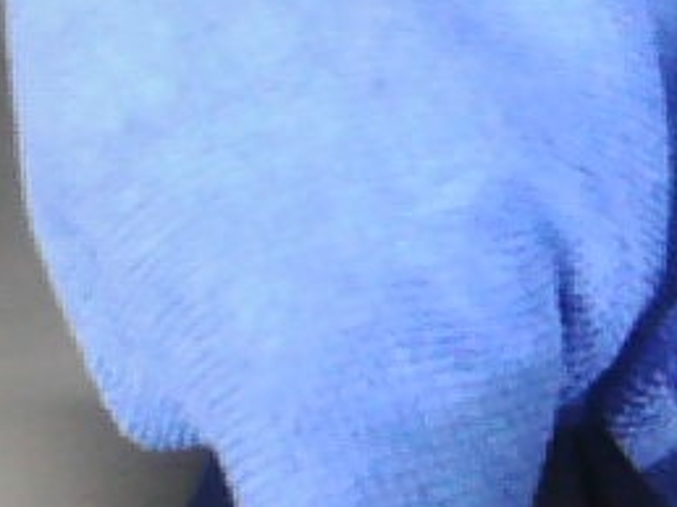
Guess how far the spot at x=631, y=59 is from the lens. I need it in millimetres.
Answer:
Roughly 110 mm
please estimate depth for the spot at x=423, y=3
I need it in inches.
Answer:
Roughly 4.2 in
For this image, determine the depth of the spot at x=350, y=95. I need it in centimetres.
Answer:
Roughly 10.2 cm
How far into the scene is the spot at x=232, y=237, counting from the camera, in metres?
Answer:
Roughly 0.099 m
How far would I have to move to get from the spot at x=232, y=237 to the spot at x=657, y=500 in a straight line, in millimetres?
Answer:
Roughly 37 mm
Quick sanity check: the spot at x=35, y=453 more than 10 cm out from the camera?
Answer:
Yes
